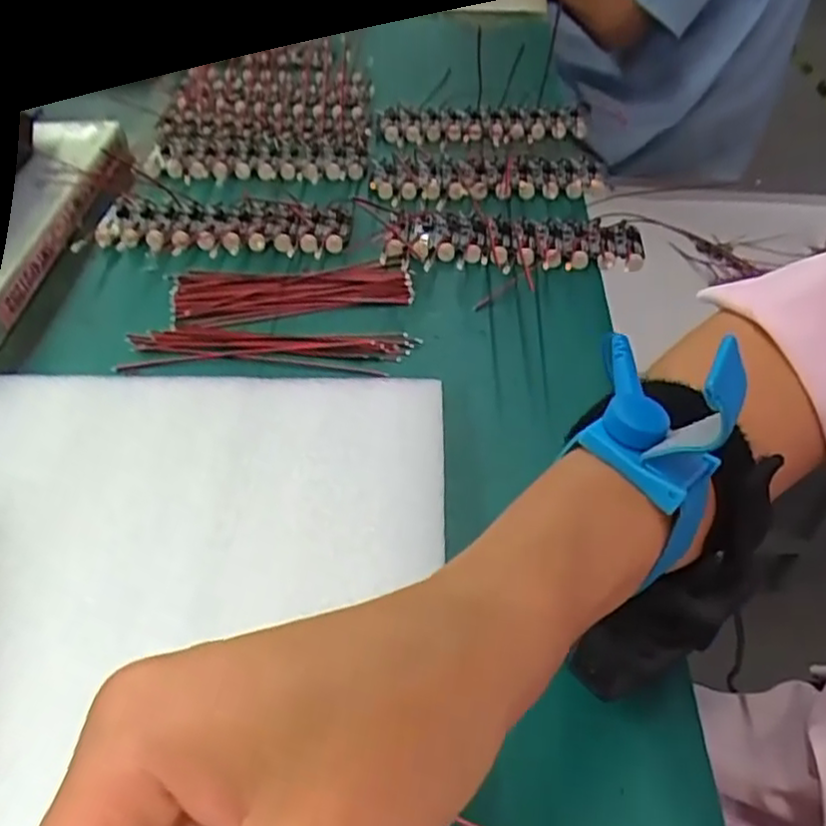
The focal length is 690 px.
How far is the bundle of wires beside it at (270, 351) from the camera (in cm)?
36.5
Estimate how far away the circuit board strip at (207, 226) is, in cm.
43.6
